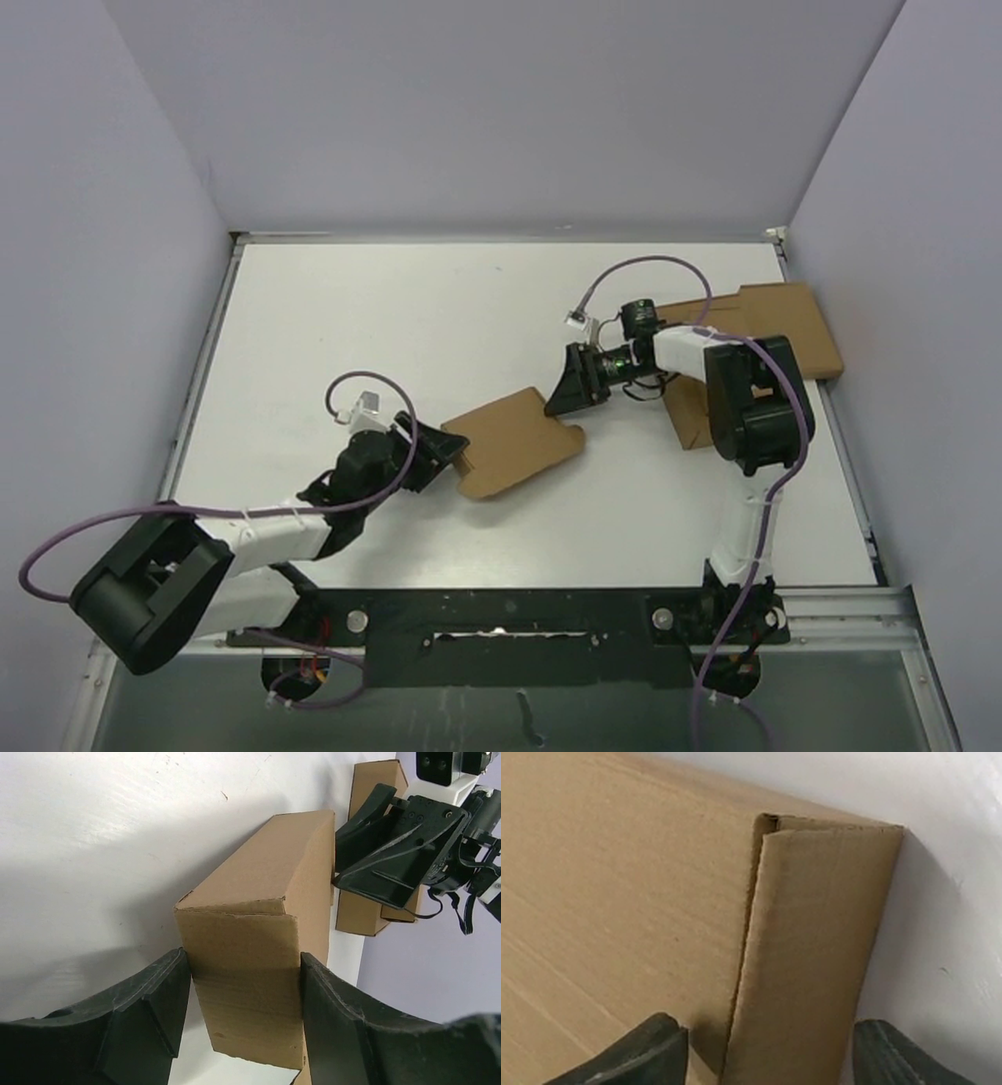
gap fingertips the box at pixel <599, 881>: 0.066 metres.
